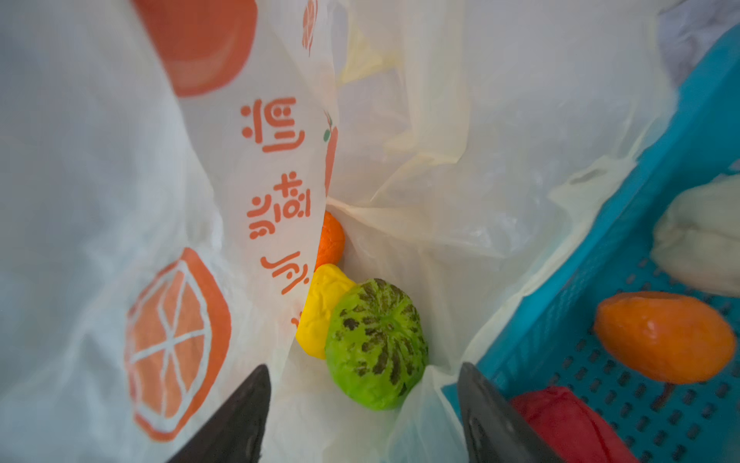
An arrow in the image starts at the small orange @ x=664, y=333 and ends at the green round fruit @ x=376, y=344. Ignoring vertical movement, which way does it point, right or left?
left
With the origin at the green round fruit @ x=376, y=344 and x increasing to the right in the image, is the small orange @ x=664, y=333's x coordinate positive or negative?
positive
Which way does the teal perforated basket @ x=545, y=351 travel if it's shoved inward, toward the photo's middle, right or left?
left
